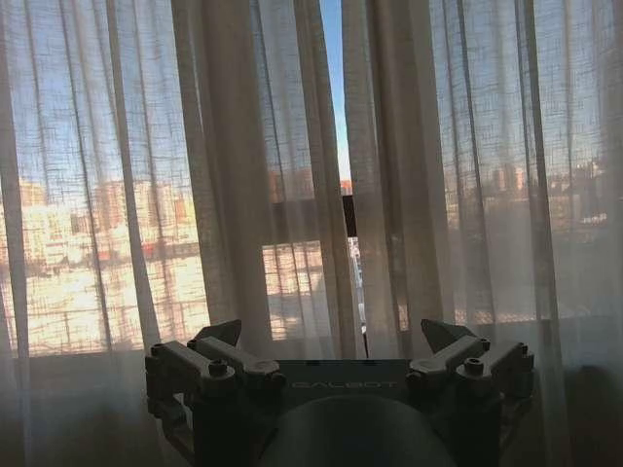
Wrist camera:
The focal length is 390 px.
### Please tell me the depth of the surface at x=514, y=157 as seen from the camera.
1092 millimetres

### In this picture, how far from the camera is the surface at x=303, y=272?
1087 millimetres

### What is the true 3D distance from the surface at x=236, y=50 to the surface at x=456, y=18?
628 millimetres

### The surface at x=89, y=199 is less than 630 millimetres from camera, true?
no

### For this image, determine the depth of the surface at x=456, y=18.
1074 millimetres

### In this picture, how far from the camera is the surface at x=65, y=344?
1199 millimetres

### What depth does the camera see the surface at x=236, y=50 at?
1088 millimetres

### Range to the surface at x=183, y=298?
1127 millimetres

